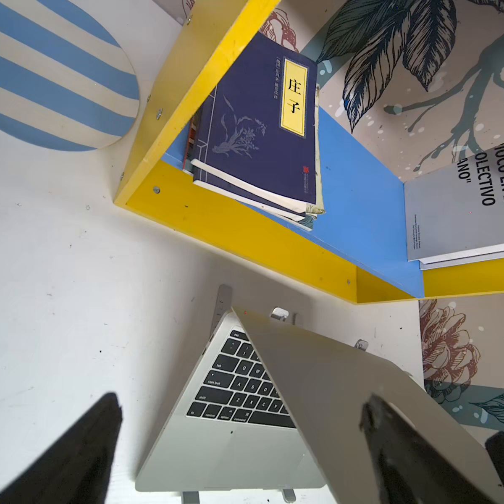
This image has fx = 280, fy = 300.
Work out how much the end effector should move sideways and vertically to point at the silver laptop.
[A] right: 0.021 m; down: 0.249 m
[B] right: 0.021 m; up: 0.249 m
[C] left: 0.021 m; up: 0.249 m
[D] left: 0.021 m; down: 0.249 m
A
For alignment with the striped plate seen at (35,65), would you move the gripper left or right?
[A] right
[B] left
B
After a 0.07 m push forward along its pointing axis, is the end effector still shy of the silver laptop?
[A] No
[B] Yes
B
Which direction along the image's vertical axis must the gripper shift to point at the striped plate?
[A] up
[B] down
A
